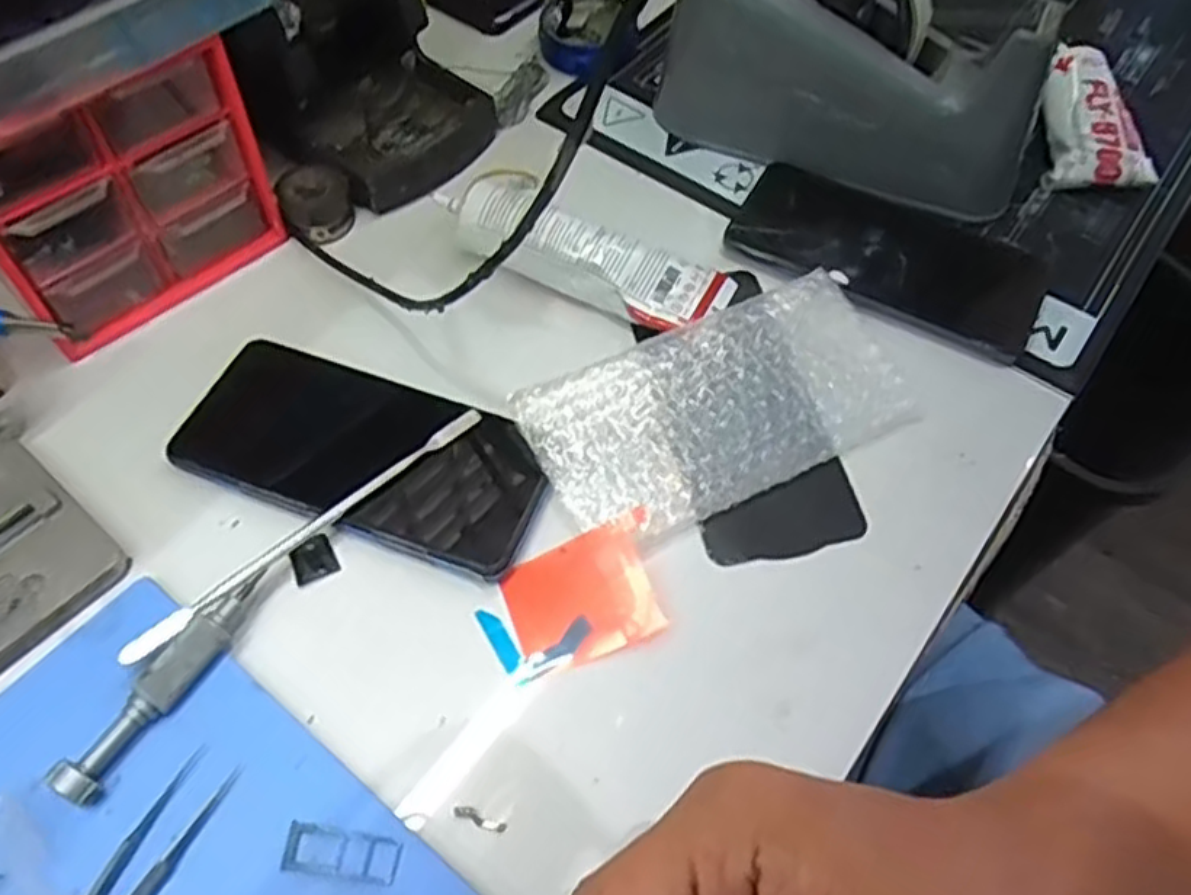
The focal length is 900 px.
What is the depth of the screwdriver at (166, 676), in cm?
33.5
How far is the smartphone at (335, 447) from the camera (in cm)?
40.0
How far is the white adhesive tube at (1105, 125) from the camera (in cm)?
52.1
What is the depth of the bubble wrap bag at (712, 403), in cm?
41.0
